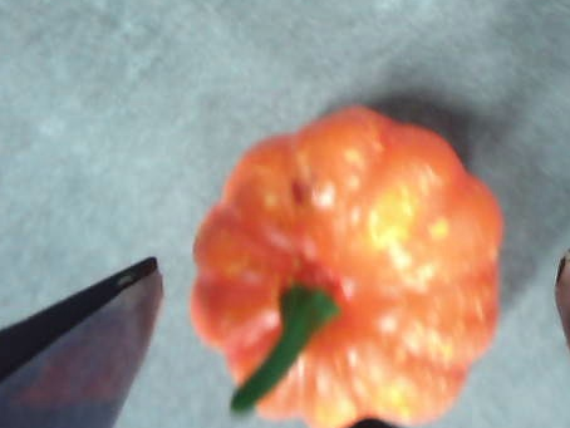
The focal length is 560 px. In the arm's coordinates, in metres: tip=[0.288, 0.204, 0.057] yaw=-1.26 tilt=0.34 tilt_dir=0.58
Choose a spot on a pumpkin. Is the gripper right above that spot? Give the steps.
Pumpkin: at (349, 266)
Going straight down, the gripper lands at: (361, 273)
Offset right in the image: about -0.003 m
Offset up in the image: about 0.002 m
Image right, in the arm's axes = (cos(yaw), sin(yaw)) = (cos(-1.26), sin(-1.26)) = (0.306, -0.952)
Image up, in the arm's axes = (-sin(yaw), cos(yaw)) = (0.952, 0.306)
Move = offset right * image right + offset up * image up = -0.003 * (0.306, -0.952) + 0.002 * (0.952, 0.306) = (0.001, 0.003) m
Goal = tip + move = (0.288, 0.204) + (0.001, 0.003) = (0.289, 0.207) m
Length of the move = sqrt(0.001^2 + 0.003^2) = 0.003 m
Lined up (within 0.02 m)? 0.003 < 0.02, so yes
